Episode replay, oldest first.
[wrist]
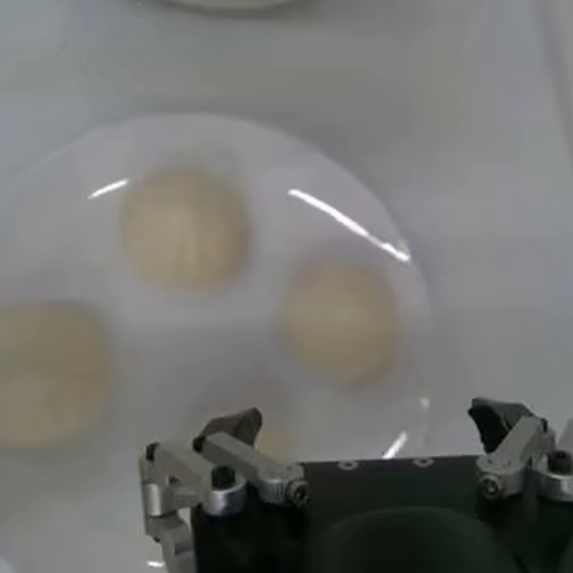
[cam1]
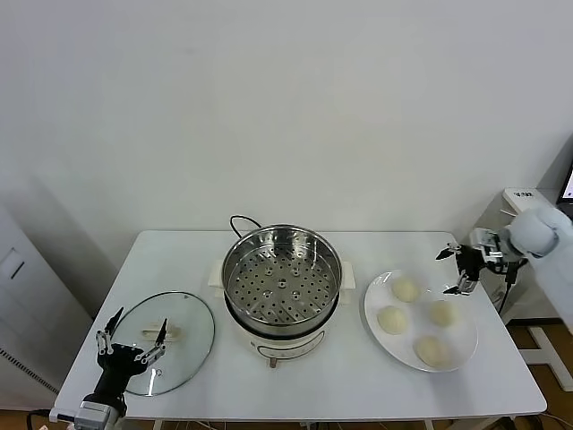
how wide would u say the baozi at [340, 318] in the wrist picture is 88mm, roughly.
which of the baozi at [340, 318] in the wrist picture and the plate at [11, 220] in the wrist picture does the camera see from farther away The baozi sits farther back.
